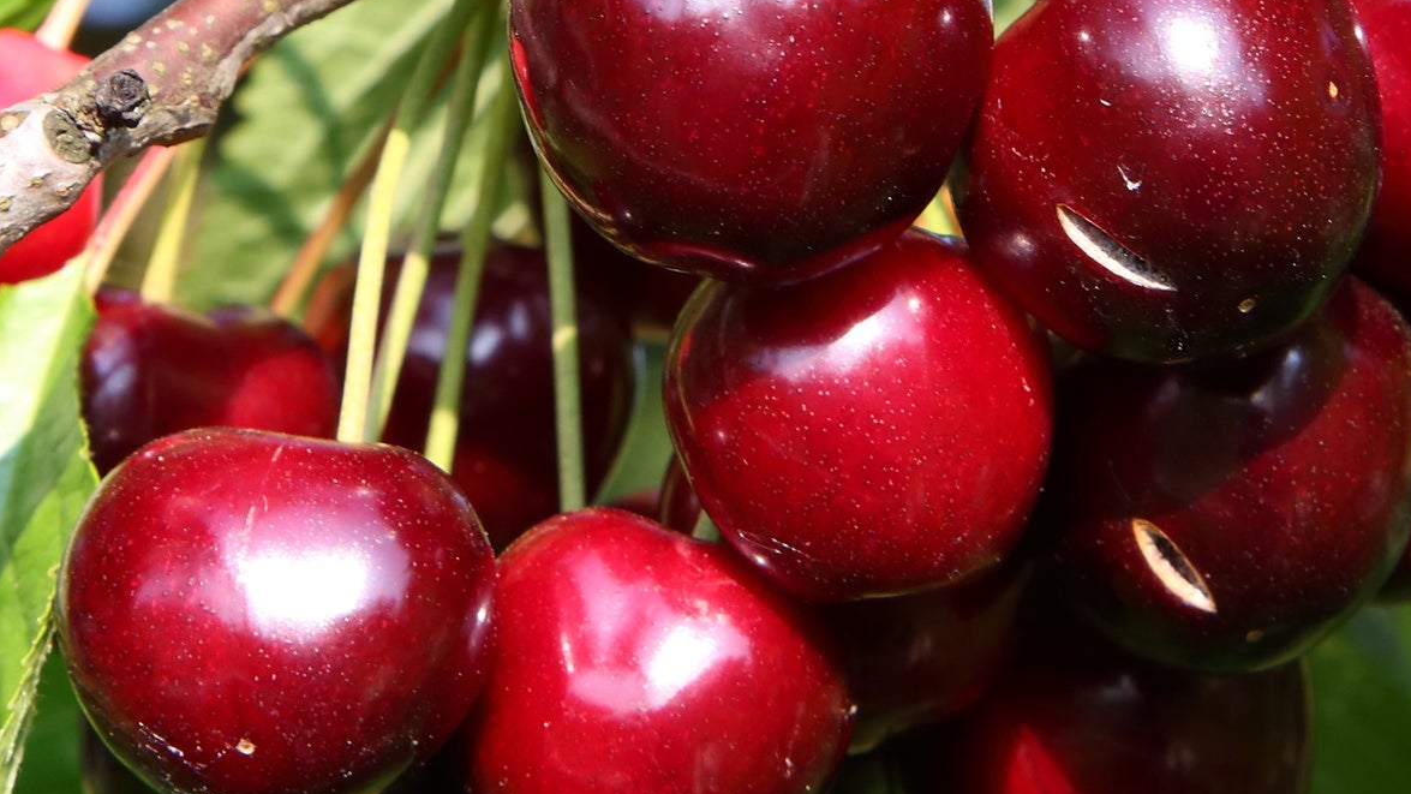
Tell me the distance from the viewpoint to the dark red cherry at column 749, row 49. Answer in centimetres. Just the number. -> 16
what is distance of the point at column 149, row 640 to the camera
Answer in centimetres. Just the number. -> 17
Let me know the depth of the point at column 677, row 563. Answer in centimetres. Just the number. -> 18
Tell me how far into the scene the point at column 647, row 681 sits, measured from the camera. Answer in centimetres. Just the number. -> 17
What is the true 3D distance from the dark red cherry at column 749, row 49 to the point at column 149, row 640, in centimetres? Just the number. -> 4
